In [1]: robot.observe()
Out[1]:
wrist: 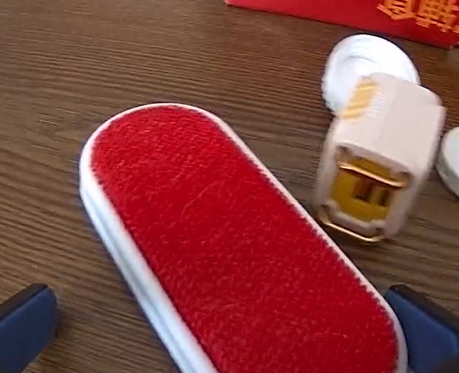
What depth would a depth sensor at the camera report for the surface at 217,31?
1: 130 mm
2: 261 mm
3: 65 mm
2
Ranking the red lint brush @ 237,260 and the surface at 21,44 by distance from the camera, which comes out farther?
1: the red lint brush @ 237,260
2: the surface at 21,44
2
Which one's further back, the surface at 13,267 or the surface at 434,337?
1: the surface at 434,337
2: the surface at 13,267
2
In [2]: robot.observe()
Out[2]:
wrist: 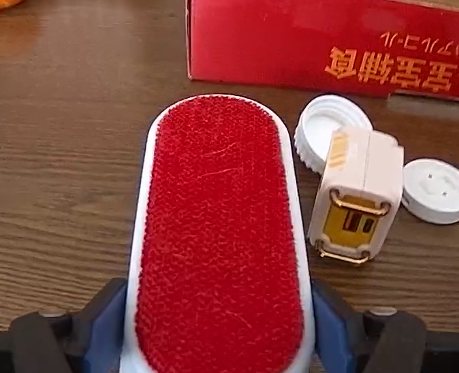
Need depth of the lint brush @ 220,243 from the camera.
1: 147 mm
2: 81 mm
1
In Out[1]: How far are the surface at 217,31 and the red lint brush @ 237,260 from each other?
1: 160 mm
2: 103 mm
1
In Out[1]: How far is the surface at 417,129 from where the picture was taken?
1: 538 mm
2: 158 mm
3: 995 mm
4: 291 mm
2
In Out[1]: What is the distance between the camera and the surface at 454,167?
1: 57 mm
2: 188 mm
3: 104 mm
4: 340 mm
2
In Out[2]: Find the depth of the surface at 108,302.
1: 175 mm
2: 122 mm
2
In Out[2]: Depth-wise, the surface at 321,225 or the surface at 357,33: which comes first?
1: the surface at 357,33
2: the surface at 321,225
2
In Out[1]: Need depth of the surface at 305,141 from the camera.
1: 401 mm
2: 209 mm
2
